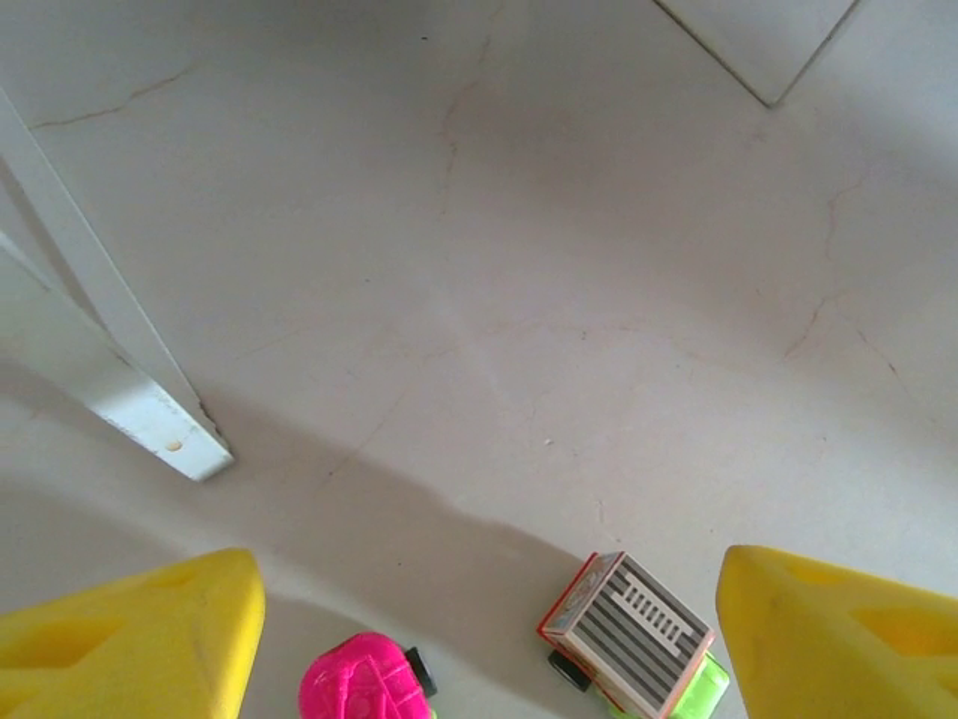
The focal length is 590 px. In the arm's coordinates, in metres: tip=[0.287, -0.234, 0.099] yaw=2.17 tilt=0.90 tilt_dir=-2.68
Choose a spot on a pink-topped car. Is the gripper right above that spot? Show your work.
Pink-topped car: pixel (364, 680)
Going straight down, the gripper lands at: (440, 605)
Gap right in the picture ≈ -0.019 m
Gap up in the picture ≈ -0.017 m
Picture right, in the arm's axes = (cos(yaw), sin(yaw)) = (cos(2.17), sin(2.17)) = (-0.564, 0.826)
Picture up, in the arm's axes = (-sin(yaw), cos(yaw)) = (-0.826, -0.564)
Move = gap right · picture right + gap up · picture up = -0.019 · (-0.564, 0.826) + (-0.017) · (-0.826, -0.564) = (0.025, -0.006) m
New position = tip + move = (0.287, -0.234) + (0.025, -0.006) = (0.312, -0.240) m
Distance to move = √(0.025² + (-0.006)²) = 0.026 m
Lined up (within 0.02 m)? 0.026 ≥ 0.02, so no
